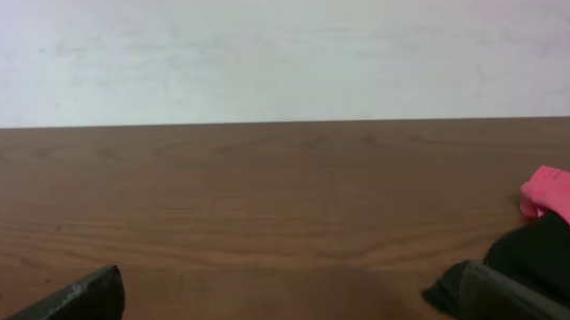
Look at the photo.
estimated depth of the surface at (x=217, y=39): 56cm
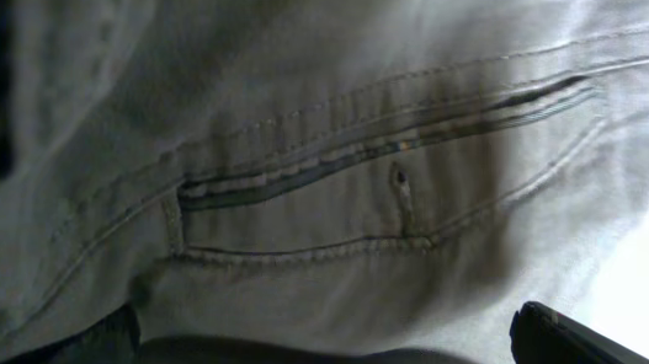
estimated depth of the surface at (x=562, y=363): 8cm
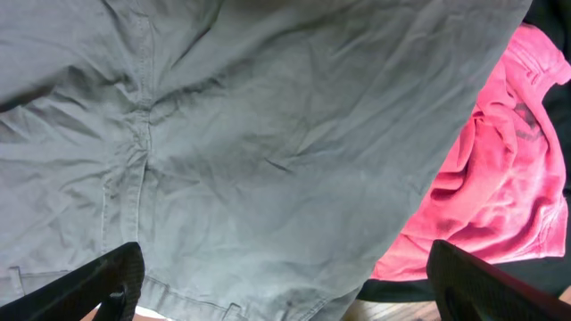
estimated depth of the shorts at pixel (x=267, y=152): 27cm
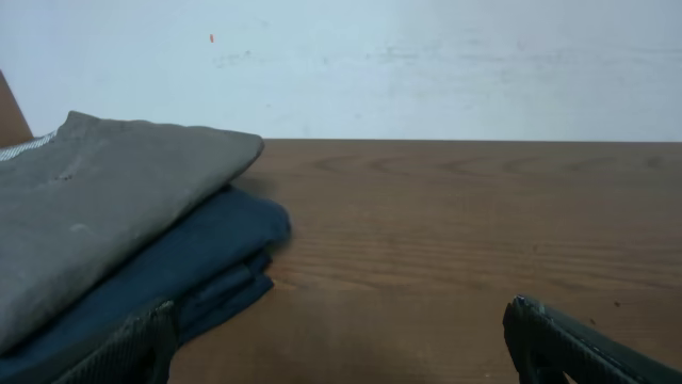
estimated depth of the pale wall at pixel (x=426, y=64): 55cm
